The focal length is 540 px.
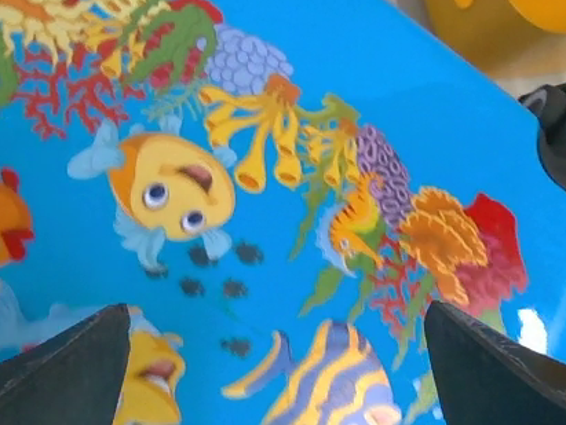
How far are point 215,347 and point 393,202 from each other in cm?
10.6

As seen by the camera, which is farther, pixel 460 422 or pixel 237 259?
pixel 237 259

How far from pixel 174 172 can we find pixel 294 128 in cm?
5.9

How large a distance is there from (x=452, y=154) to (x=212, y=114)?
0.397 feet

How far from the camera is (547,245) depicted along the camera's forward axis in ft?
0.90

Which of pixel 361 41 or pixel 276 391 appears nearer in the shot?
pixel 276 391

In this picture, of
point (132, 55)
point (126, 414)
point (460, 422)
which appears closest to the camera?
point (460, 422)

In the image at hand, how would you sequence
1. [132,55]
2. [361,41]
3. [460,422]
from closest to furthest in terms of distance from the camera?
[460,422]
[132,55]
[361,41]

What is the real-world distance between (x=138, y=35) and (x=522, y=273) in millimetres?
209

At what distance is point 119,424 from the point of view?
0.19 meters

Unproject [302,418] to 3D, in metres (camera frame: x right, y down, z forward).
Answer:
(0.009, 0.082, 0.210)

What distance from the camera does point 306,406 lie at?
21.2 cm

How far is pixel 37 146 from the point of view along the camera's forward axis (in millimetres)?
205

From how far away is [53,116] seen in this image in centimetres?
21.0

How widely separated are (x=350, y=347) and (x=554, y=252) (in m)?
0.13

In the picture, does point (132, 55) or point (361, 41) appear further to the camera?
point (361, 41)

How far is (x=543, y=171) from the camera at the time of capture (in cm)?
28.9

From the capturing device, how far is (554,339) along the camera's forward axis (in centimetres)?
25.9

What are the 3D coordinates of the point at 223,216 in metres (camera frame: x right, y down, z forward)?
(-0.022, 0.002, 0.223)

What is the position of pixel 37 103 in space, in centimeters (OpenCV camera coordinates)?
(-9.2, -4.1, 20.9)

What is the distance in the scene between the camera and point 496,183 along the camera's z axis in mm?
276

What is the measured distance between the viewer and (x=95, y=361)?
0.12 metres

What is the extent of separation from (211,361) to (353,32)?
0.561 ft
